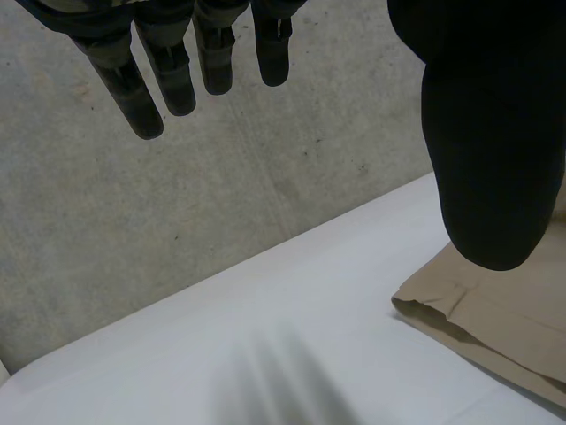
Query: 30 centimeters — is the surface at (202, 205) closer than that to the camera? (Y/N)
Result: N
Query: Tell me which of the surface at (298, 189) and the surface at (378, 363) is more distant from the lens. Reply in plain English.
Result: Ranking the surface at (298, 189) and the surface at (378, 363) by depth, the farther comes out as the surface at (298, 189).
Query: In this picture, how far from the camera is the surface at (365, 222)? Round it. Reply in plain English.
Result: The surface at (365, 222) sits 66 centimeters from the camera.
